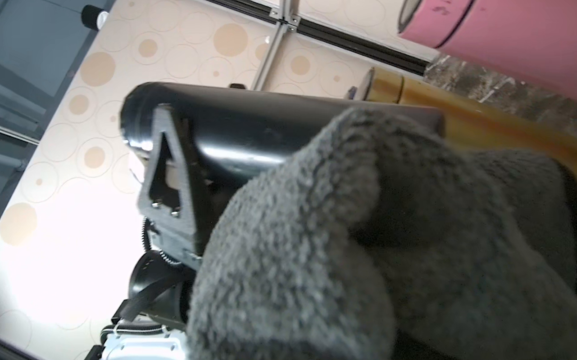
Q: What depth does the camera see the spot at pixel [221, 46] at?
A. 0.843 meters B. 1.750 meters
A: A
Q: Looking at this photo, what's the depth of the gold thermos at [502, 139]?
A. 0.292 meters B. 0.062 meters C. 0.634 meters D. 0.135 meters
A: A
Q: Depth estimate for the pink thermos at [551, 30], please.
A. 0.203 meters B. 0.329 meters
A: A
Q: I need to know which of the spot at pixel [97, 328] and the spot at pixel [327, 39] is farther from the camera.
A. the spot at pixel [327, 39] B. the spot at pixel [97, 328]
A: A
Q: Find the depth of the spot at pixel [34, 340].
A. 0.227 meters B. 0.721 meters C. 1.285 meters D. 0.404 meters
A: B
